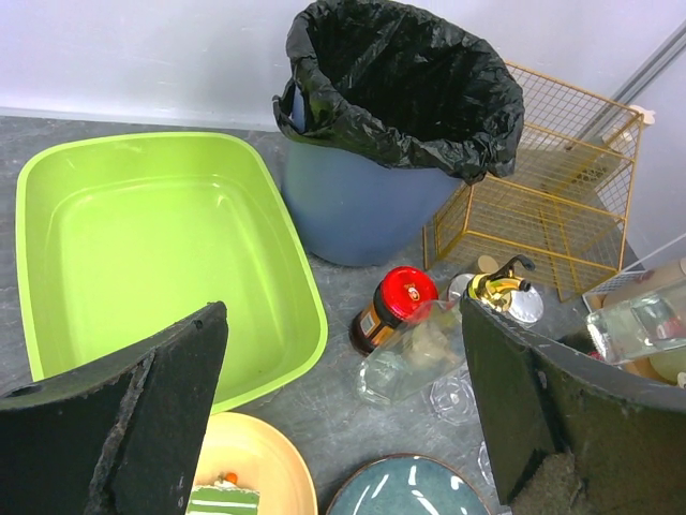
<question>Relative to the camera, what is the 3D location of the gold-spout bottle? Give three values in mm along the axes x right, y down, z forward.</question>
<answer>(107, 23, 317)</answer>
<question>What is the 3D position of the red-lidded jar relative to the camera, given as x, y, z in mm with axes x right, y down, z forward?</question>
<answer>(61, 31, 458)</answer>
